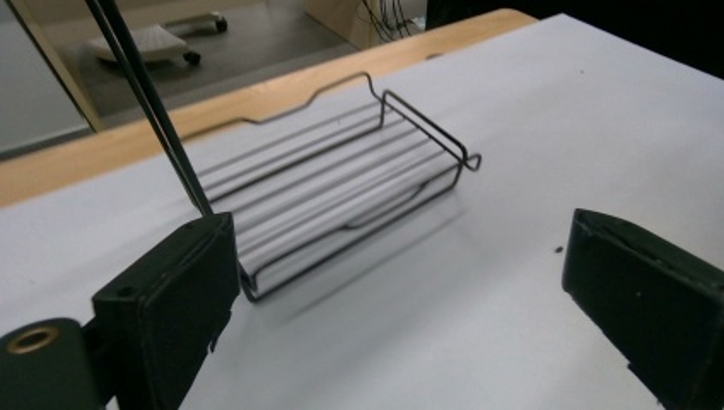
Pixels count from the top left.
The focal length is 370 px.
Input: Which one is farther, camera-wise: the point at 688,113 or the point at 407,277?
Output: The point at 688,113
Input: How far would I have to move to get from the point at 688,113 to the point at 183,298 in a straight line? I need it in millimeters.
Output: Approx. 560 mm
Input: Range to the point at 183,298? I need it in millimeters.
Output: Approx. 69 mm
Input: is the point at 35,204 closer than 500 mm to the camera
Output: Yes
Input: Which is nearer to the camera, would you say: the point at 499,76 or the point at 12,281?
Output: The point at 12,281
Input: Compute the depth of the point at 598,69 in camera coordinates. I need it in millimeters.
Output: Approx. 491 mm
